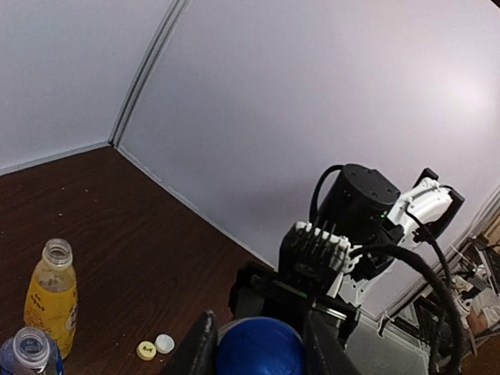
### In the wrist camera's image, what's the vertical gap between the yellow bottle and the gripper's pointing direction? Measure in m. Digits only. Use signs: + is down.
0.146

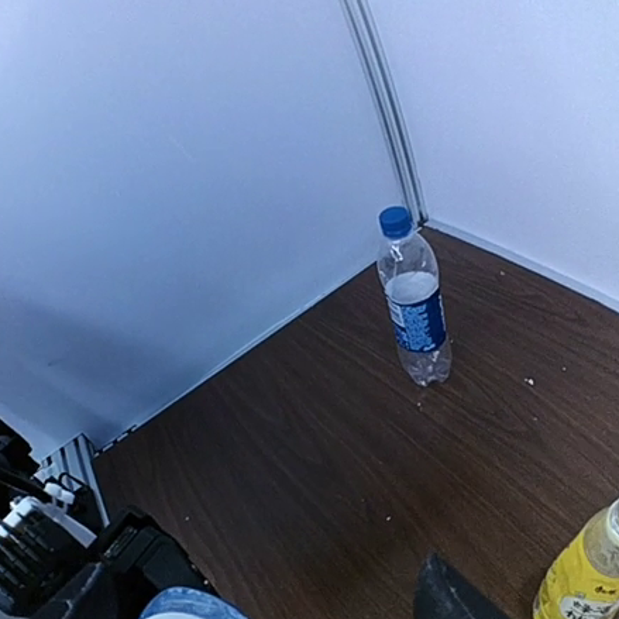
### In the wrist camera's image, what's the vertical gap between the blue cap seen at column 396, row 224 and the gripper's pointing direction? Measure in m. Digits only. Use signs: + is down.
-0.009

